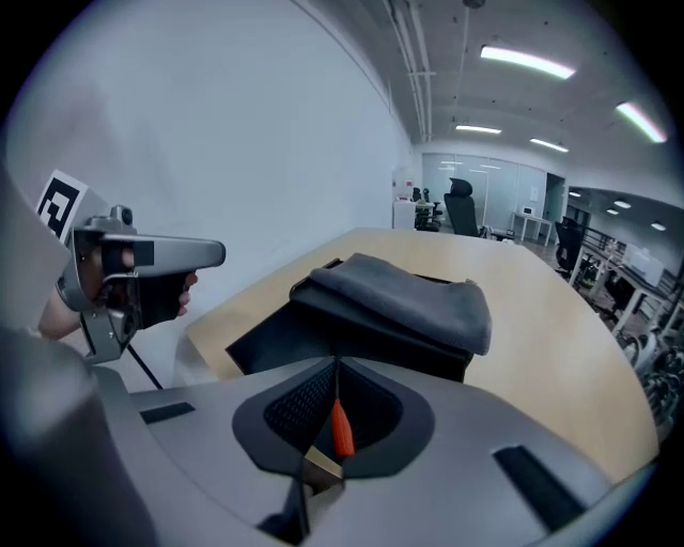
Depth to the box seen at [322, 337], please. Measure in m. 0.232 m
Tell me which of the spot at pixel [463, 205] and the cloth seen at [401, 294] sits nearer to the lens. the cloth seen at [401, 294]
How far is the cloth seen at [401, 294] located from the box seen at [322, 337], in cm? 13.1 cm
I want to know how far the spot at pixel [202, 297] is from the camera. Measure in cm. 33.2 cm
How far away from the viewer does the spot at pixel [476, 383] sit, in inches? 5.9 in
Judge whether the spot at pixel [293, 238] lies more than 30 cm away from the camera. yes
